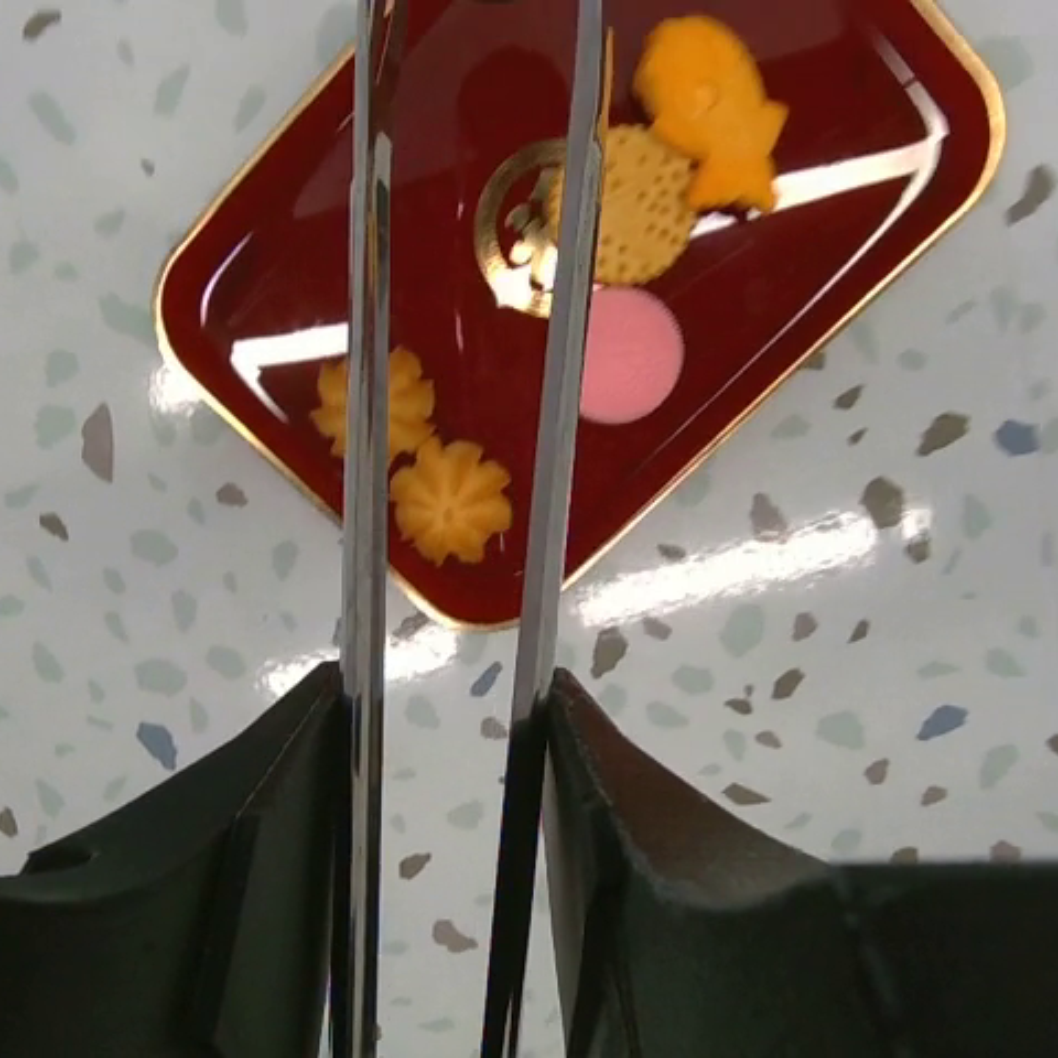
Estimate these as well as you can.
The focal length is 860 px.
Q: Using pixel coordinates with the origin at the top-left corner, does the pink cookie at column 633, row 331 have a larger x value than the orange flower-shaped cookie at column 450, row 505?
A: Yes
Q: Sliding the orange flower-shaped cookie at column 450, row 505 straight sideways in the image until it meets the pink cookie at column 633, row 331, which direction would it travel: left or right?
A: Right
